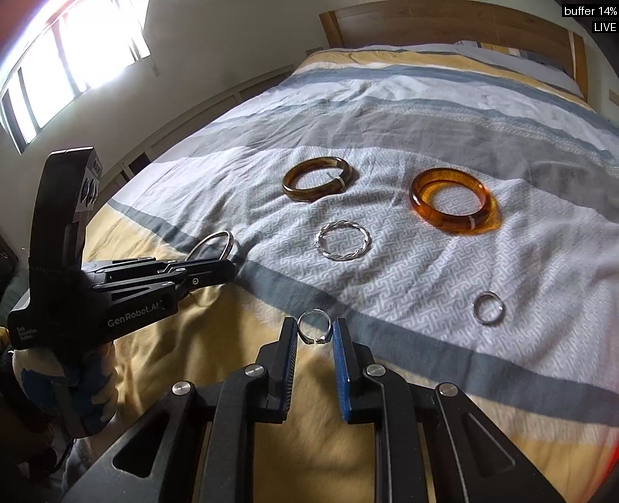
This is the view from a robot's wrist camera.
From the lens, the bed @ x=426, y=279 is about 14 centimeters away.
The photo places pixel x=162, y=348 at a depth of 15 centimeters.
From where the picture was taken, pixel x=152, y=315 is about 10 centimeters away.
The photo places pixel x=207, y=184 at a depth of 31 centimeters.
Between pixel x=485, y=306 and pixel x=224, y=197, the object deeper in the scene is pixel x=224, y=197.
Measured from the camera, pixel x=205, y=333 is 16 centimeters away.
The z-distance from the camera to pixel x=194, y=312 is 17 centimeters.
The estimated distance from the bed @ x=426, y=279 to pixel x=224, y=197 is 24 centimeters.
